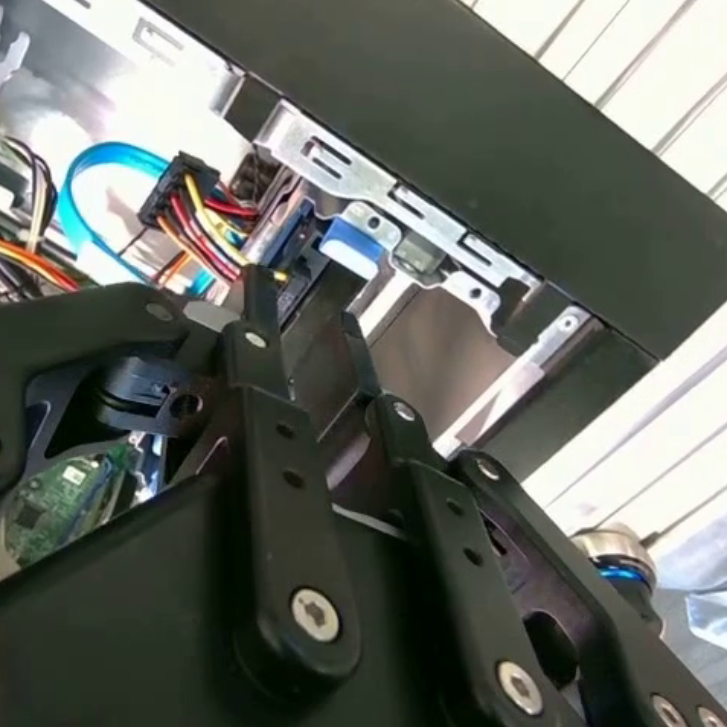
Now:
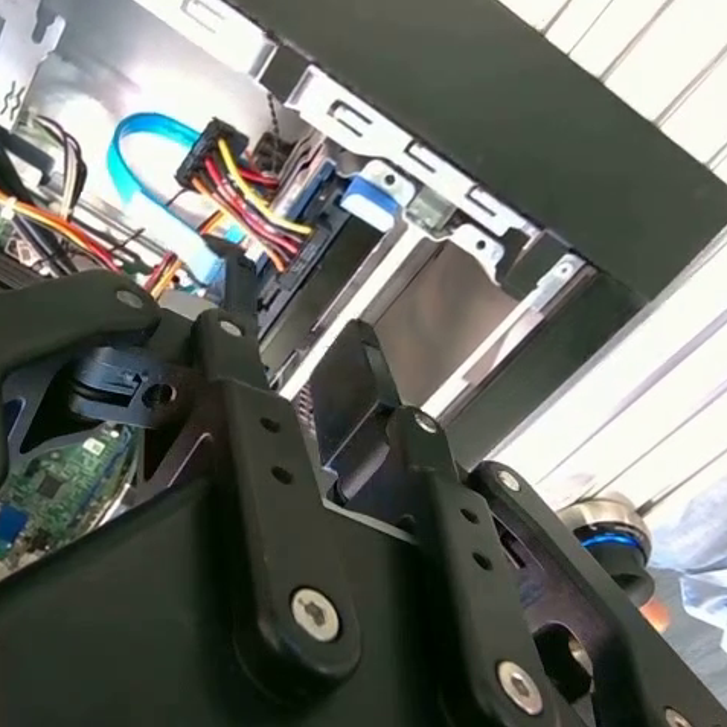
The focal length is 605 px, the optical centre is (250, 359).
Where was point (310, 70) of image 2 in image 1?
[281, 105]
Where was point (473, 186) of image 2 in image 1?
[465, 233]
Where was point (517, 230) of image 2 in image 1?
[515, 281]
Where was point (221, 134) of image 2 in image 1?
[188, 170]
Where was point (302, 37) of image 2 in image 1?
[270, 71]
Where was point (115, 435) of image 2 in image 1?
[95, 465]
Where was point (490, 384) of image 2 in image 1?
[486, 444]
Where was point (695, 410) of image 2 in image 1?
[703, 440]
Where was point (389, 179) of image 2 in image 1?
[373, 221]
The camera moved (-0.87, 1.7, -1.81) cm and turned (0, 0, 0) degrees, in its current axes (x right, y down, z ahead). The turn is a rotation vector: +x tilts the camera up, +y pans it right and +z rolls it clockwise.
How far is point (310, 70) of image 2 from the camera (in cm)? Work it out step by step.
Same point in image 1: (281, 105)
Lens distortion: small
Corrected for the turn = (281, 105) rotated by (0, 0, 0) degrees = (281, 105)
Shift in y = 105 - 70 = 35 px
Pixels from centre = 105 - 359 = -254 px
Depth = (focal length * move down - pixels from centre * move ahead) / shift = (605 * 1.7 - (-254) * (-1.81)) / 35 = (1028.5 - 459.74) / 35 = 568.76 / 35 = 16.3 cm
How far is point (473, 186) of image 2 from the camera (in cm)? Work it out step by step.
Same point in image 1: (465, 233)
Lens distortion: small
Corrected for the turn = (465, 233) rotated by (0, 0, 0) degrees = (465, 233)
Shift in y = 233 - 186 = 47 px
Pixels from centre = 233 - 359 = -126 px
Depth = (focal length * move down - pixels from centre * move ahead) / shift = (605 * 1.7 - (-126) * (-1.81)) / 47 = (1028.5 - 228.06) / 47 = 800.44 / 47 = 17.0 cm
